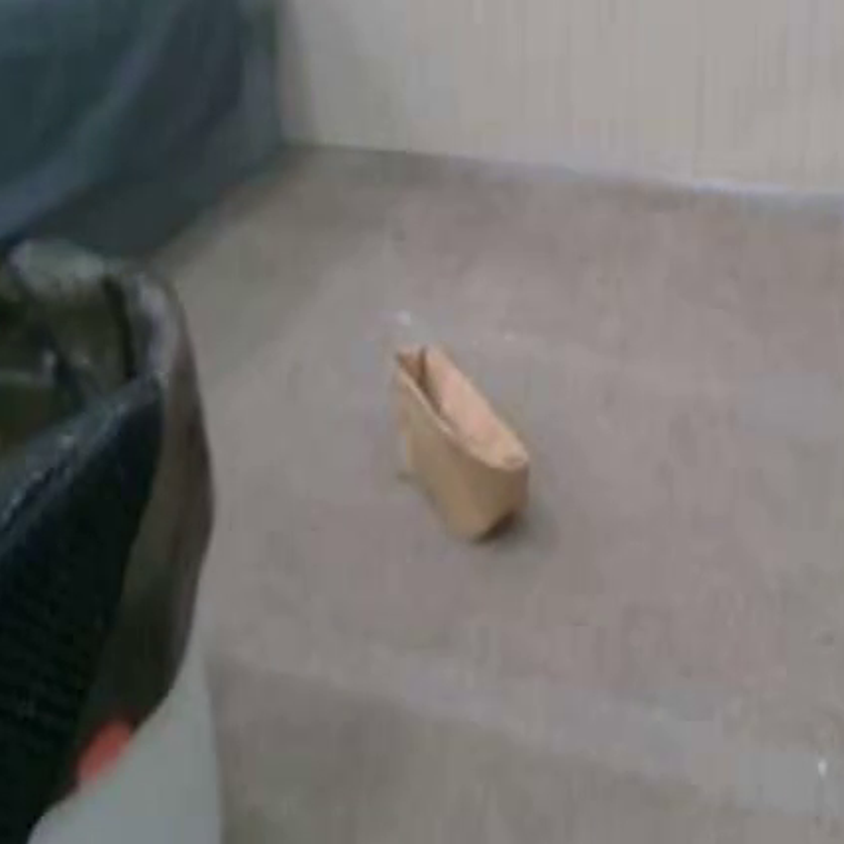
What depth would a depth sensor at the camera report for the tan paper bag? In cm, please. Reply in plain English.
Seen from the camera, the tan paper bag lies at a depth of 84.4 cm.
